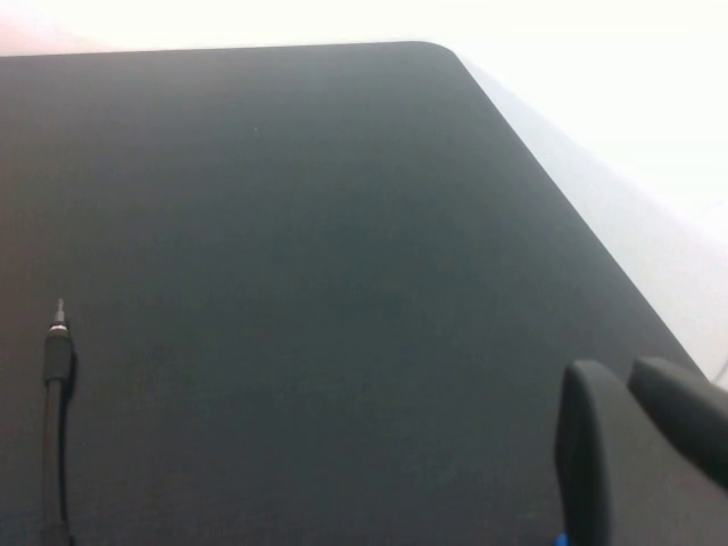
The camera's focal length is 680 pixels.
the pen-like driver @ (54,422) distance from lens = 284mm
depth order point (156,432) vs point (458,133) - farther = point (458,133)
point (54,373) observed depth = 303mm
